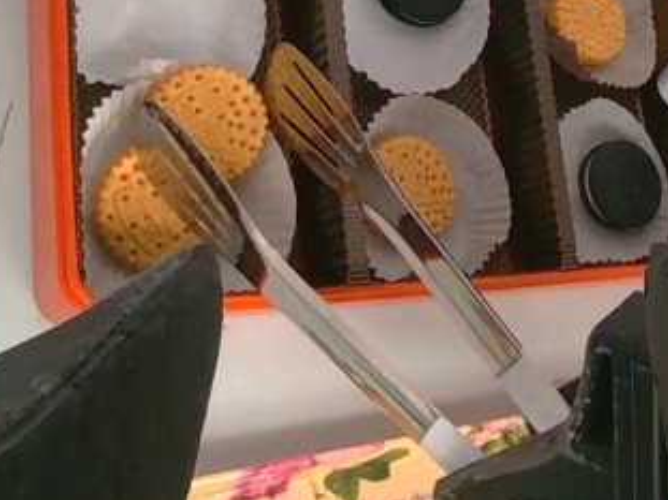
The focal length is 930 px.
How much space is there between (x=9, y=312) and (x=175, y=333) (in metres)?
0.239

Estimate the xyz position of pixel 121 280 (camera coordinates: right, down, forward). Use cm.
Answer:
(-7.6, 1.0, 35.1)

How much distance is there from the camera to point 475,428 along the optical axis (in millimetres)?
403

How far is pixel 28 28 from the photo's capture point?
36.2cm

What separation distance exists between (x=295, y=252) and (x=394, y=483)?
0.347 feet

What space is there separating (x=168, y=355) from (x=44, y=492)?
0.038 meters

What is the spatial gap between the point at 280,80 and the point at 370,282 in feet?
0.296

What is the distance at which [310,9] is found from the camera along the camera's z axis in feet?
1.266

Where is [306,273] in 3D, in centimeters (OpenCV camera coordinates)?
(-1.0, 0.9, 37.9)

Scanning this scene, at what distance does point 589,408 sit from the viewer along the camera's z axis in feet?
0.702

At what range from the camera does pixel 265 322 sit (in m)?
0.387

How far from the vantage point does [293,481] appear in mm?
378

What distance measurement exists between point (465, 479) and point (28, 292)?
0.577ft

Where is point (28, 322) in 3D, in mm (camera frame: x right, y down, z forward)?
(-108, 25, 350)

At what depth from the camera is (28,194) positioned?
35.7cm

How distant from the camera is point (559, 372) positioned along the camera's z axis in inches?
17.62

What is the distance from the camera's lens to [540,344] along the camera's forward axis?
444 mm
